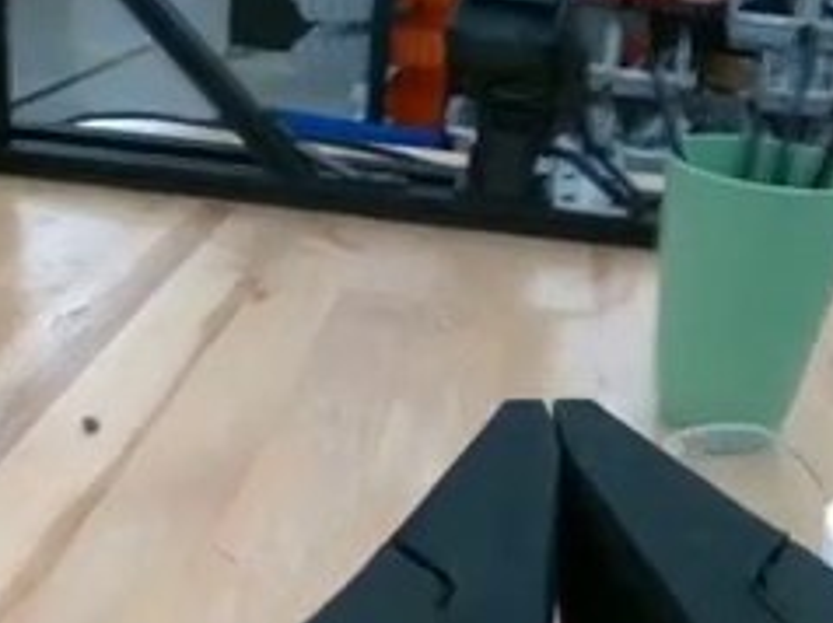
Input: Need depth of the cup at <754, 239> from the camera. Report lengths in cm.
Output: 46.6 centimeters.
Input: How long does the cup at <754, 239> measure from end to end? Report lengths in cm.
Output: 12.7 centimeters.
Input: I'm about to grab the cup at <754, 239>. How wide is it? Report lengths in cm.
Output: 7.1 centimeters.
